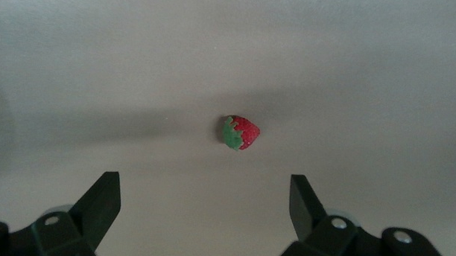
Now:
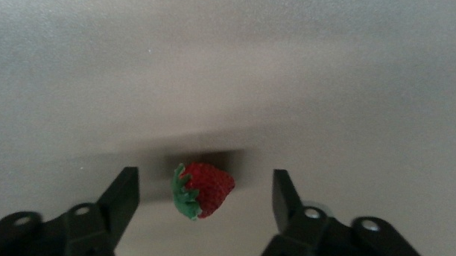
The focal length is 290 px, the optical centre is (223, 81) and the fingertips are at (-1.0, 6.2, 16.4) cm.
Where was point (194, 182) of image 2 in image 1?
[239, 126]
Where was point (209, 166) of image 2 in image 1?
[246, 120]
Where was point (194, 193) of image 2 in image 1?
[240, 132]
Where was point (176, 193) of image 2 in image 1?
[225, 132]
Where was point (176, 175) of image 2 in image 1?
[227, 123]
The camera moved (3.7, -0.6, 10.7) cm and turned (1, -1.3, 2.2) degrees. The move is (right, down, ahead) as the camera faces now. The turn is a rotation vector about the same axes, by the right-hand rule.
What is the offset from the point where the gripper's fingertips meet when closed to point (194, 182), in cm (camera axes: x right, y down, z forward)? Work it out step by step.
Same point in image 1: (239, 126)
Lens distortion: small
With the camera's turn undone = (239, 126) rotated by (-1, 1.3, -2.2) degrees = (247, 130)
Parallax in x = 247 - 194 = 53 px
Pixels from centre = 247 - 223 = 24 px
Depth = (focal length * move right - pixels from centre * move ahead) / parallax = (290 * 3.7 - 24 * 10.7) / 53 = (1073 - 256.8) / 53 = 816.2 / 53 = 15.4 cm
Right of the camera = (x - centre x) * depth / focal length = (194 - 223) * 15.4 / 290 = -1.5 cm
Down from the camera = (y - centre y) * depth / focal length = (182 - 81) * 15.4 / 290 = 5.4 cm
From the fingertips = (right, down, depth) - fingertips = (-1.5, 5.4, 15.4) - (-1.0, 6.2, 16.4) = (-0.5, -0.8, -1.0) cm
Would closing now pinch that exact spot? yes
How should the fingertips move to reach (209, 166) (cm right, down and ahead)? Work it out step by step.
Same point in image 1: (246, 120)
Lens distortion: small
With the camera's turn undone = (246, 120) rotated by (-1, 1.3, -2.2) degrees = (254, 124)
Parallax in x = 254 - 209 = 45 px
Pixels from centre = 254 - 223 = 31 px
Depth = (focal length * move right - pixels from centre * move ahead) / parallax = (290 * 3.7 - 31 * 10.7) / 45 = (1073 - 331.7) / 45 = 741.3 / 45 = 16.5 cm
Right of the camera = (x - centre x) * depth / focal length = (209 - 223) * 16.5 / 290 = -0.8 cm
Down from the camera = (y - centre y) * depth / focal length = (166 - 81) * 16.5 / 290 = 4.8 cm
From the fingertips = (right, down, depth) - fingertips = (-0.8, 4.8, 16.5) - (-1.0, 6.2, 16.4) = (0.2, -1.4, 0.1) cm
Would closing now pinch that exact spot? maybe
